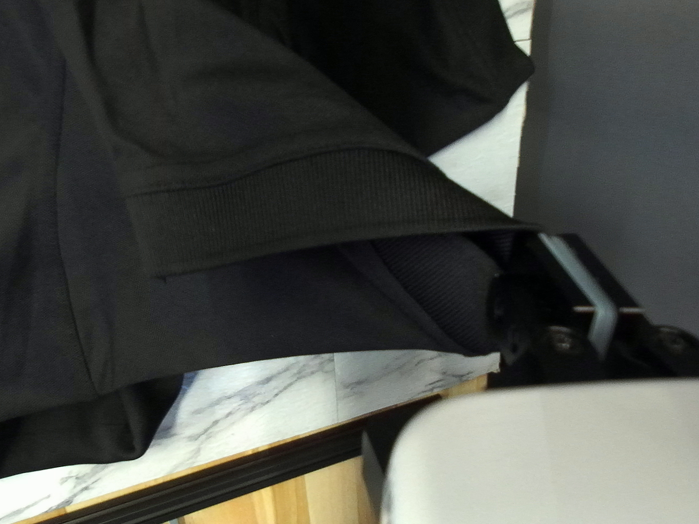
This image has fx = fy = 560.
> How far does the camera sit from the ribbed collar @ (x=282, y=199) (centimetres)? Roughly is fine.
I'd say 15 cm.
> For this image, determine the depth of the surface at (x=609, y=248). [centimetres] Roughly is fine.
It's about 42 cm away.
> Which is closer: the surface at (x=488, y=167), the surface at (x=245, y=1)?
Should be the surface at (x=245, y=1).
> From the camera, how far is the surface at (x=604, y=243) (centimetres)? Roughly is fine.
Estimated at 42 cm.
